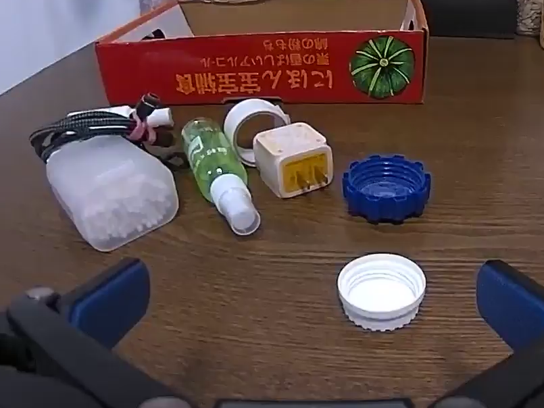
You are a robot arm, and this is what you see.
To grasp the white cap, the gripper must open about 41 mm.
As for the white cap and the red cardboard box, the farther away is the red cardboard box.
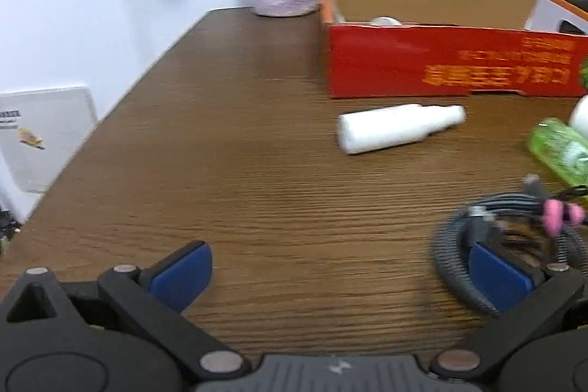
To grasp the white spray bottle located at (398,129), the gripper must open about 29 mm.
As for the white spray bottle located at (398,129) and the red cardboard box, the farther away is the red cardboard box.
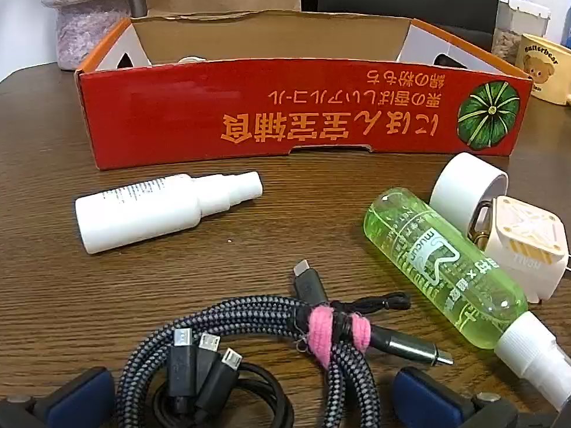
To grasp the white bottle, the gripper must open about 29 mm.
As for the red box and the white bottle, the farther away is the red box.
